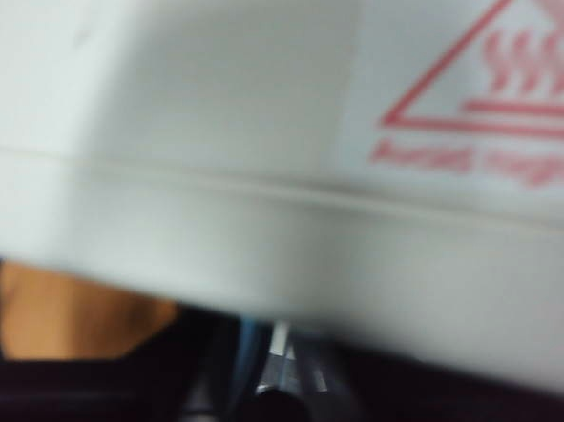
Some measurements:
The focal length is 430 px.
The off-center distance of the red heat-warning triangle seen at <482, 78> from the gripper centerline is 4.7 cm to the right.
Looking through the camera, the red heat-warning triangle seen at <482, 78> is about 9.3 cm away.
